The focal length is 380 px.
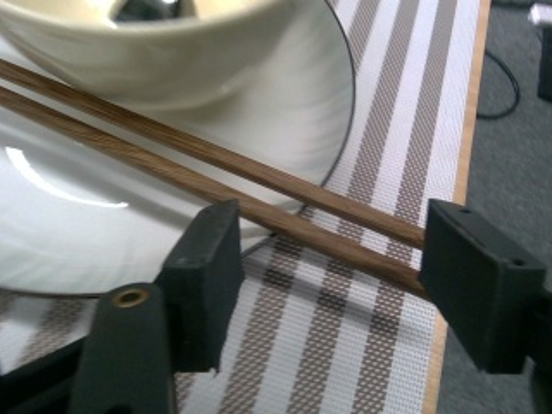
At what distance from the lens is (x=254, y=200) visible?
0.414 ft

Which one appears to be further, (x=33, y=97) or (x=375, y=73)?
(x=375, y=73)

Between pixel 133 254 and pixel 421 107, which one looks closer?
pixel 133 254

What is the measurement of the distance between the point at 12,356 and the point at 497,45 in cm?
127.1

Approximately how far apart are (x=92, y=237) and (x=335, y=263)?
0.091 meters

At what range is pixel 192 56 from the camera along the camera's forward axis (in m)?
0.105

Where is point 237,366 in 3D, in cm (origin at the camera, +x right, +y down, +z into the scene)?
(-1.4, 5.6, 13.3)

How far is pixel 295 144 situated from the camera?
15.6 centimetres

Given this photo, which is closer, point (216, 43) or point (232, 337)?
point (216, 43)

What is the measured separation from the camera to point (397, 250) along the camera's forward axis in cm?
15.5

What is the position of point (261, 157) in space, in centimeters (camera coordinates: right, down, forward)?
(-0.6, -2.0, 15.6)

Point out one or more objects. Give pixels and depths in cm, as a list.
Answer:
- chopsticks [107, 144]: 13.1 cm

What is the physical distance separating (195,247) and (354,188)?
105mm

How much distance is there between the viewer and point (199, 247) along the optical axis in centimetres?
7.3

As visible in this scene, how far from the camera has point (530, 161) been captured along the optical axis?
0.898 m

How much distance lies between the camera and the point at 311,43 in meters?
0.167

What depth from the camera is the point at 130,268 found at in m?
0.127
